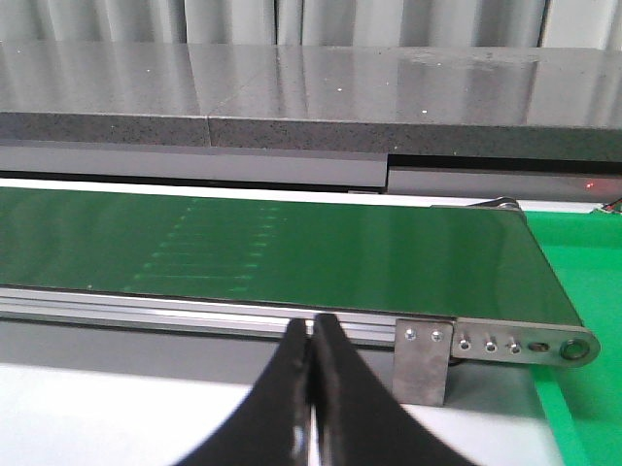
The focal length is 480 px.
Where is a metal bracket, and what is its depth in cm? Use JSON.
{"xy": [422, 340], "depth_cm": 29.6}
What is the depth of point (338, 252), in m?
0.357
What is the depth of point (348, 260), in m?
0.348
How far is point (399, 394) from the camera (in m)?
0.320
